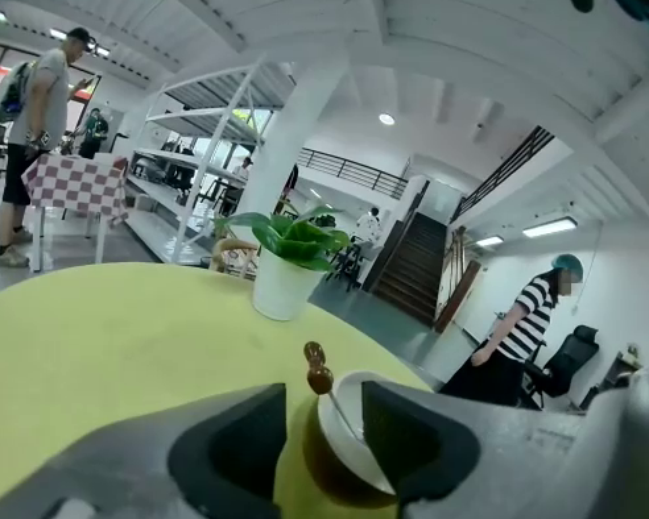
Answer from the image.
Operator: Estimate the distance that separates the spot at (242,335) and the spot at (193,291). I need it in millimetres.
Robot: 108 mm
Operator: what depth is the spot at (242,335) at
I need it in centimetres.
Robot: 22.3 cm
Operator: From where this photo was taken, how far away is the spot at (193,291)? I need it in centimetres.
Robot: 25.7 cm
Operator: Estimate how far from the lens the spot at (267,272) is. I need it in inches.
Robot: 10.2 in
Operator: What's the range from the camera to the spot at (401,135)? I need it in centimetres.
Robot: 539.0 cm
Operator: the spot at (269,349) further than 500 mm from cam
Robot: no
